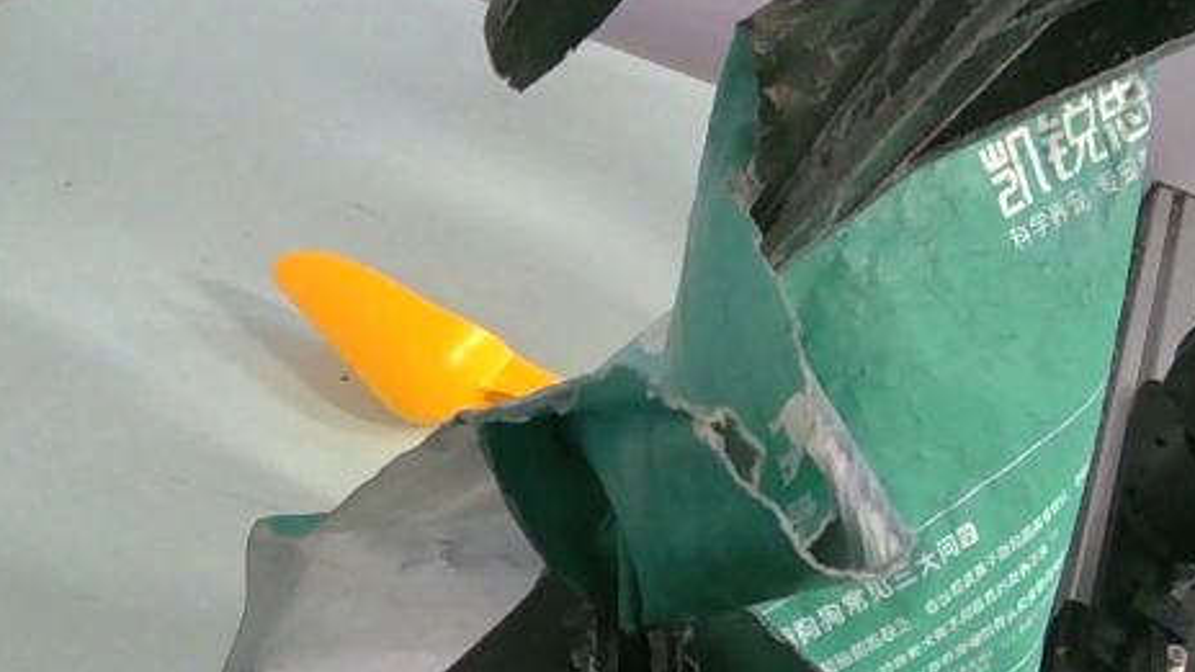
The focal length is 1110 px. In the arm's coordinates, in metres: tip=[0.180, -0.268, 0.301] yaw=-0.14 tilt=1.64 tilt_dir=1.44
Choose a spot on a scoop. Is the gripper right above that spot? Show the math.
Scoop: pixel (426, 359)
Where the gripper would land: (644, 529)
Gap right in the picture ≈ -0.071 m
Gap up in the picture ≈ 0.269 m
Picture right, in the arm's axes = (cos(yaw), sin(yaw)) = (cos(-0.14), sin(-0.14)) = (0.990, -0.140)
Picture up, in the arm's axes = (-sin(yaw), cos(yaw)) = (0.140, 0.990)
Move = gap right * picture right + gap up * picture up = -0.071 * (0.990, -0.140) + 0.269 * (0.140, 0.990) = (-0.033, 0.276) m
Goal = tip + move = (0.180, -0.268) + (-0.033, 0.276) = (0.147, 0.008) m
Distance to move = sqrt((-0.033)^2 + 0.276^2) = 0.278 m
Lined up (within 0.02 m)? 0.278 >= 0.02, so no
